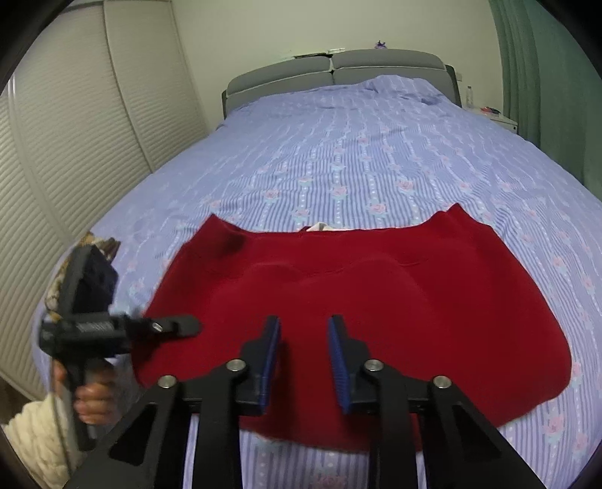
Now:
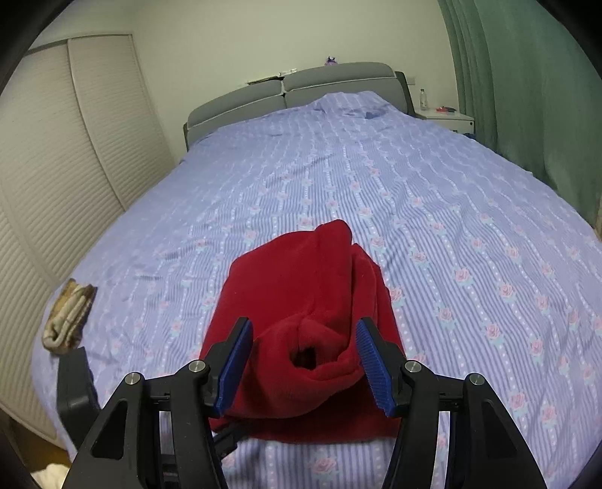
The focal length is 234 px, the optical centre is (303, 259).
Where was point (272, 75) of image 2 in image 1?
[321, 52]
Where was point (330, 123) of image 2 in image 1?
[387, 103]
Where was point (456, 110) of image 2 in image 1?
[500, 112]
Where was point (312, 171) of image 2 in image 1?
[391, 140]
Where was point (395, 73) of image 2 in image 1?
[445, 67]
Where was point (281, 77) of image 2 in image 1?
[329, 55]
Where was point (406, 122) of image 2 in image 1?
[462, 114]
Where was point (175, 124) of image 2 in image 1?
[212, 92]
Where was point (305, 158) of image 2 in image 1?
[374, 129]
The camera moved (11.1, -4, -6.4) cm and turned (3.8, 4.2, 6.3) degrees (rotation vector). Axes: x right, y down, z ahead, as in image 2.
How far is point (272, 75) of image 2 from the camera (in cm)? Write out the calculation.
Same point in image 1: (321, 52)
Lens distortion: too large to triangulate
Estimated depth ≈ 150.4 cm
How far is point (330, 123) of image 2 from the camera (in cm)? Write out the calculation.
Same point in image 1: (387, 103)
Lens distortion: too large to triangulate
Estimated depth ≈ 93.4 cm
